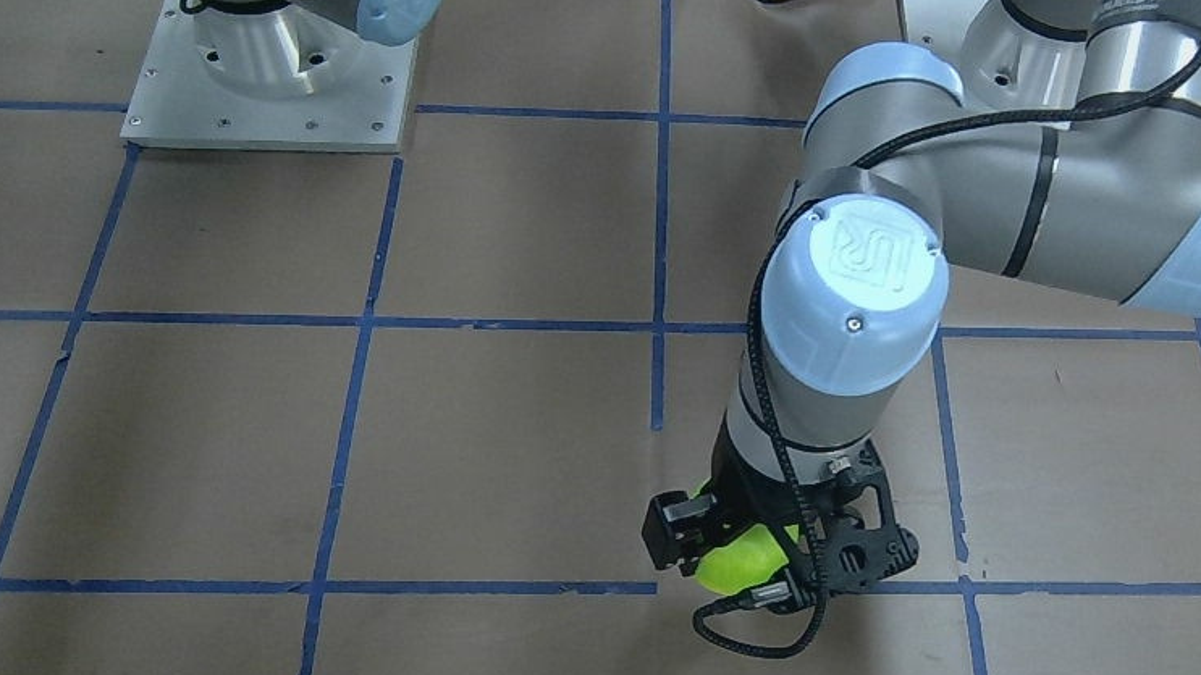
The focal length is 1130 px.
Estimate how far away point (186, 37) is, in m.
1.09
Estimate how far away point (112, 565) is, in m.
0.84
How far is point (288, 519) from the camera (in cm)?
86.4
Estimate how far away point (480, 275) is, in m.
0.99
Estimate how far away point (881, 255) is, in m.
0.47
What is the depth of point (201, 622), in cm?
82.4
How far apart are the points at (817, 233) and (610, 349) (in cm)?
50.4
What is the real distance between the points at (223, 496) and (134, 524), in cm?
6.7
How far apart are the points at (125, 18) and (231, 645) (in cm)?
68.4
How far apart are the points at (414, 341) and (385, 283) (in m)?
0.07
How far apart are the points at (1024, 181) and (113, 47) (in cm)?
97.3
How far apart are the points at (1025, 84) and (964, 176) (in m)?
0.60
